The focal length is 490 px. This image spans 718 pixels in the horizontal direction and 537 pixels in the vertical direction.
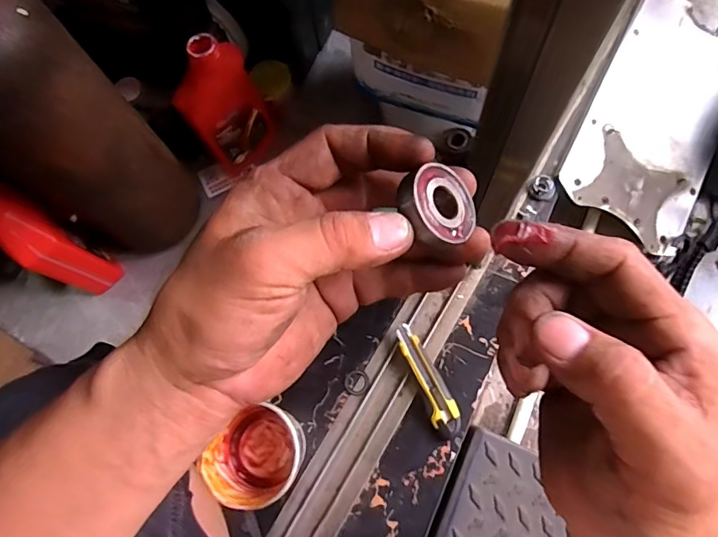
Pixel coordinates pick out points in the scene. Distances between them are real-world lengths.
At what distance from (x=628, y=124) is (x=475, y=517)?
631 mm

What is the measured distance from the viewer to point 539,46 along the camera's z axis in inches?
11.86

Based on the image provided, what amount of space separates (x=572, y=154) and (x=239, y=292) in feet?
2.27

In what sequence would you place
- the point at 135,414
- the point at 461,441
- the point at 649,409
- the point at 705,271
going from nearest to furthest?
1. the point at 649,409
2. the point at 135,414
3. the point at 461,441
4. the point at 705,271

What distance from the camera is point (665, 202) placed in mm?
769

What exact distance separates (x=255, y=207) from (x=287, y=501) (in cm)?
55.4

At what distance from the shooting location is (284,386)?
23.4 cm

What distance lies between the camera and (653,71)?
2.631ft

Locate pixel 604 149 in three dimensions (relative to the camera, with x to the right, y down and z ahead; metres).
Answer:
(0.380, -0.184, 0.751)

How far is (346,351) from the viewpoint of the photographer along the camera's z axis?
696mm

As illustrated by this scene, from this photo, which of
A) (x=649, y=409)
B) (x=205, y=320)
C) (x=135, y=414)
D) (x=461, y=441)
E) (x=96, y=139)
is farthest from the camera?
(x=461, y=441)

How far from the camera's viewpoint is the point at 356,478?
646 mm

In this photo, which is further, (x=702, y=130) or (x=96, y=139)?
(x=702, y=130)

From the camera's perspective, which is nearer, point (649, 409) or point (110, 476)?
point (649, 409)

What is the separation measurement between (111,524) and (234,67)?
0.56 m

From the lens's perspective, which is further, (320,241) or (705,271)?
(705,271)

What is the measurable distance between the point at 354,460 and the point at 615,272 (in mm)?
536

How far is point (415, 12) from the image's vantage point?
0.43 meters

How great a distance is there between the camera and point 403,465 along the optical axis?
652 millimetres

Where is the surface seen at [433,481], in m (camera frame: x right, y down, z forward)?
(0.098, 0.283, 0.645)

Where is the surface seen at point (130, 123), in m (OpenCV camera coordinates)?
(-0.253, -0.161, 0.540)

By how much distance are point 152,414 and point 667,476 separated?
198 millimetres

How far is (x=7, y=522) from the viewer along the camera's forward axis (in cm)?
21.6
